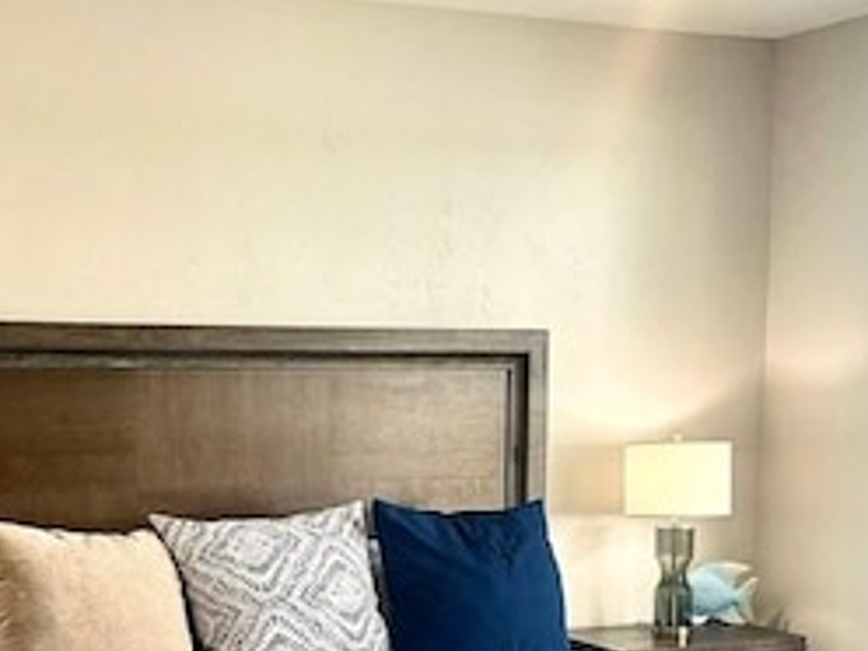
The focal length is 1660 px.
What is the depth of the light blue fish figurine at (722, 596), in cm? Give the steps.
Opposite edges: (688, 578), (758, 578)
Real span ≈ 21.7 cm
Apparent span = 758 - 688 = 70 px
Distance = focal length * real span / apparent span = 1660 * 21.7 / 70 = 514.6 cm
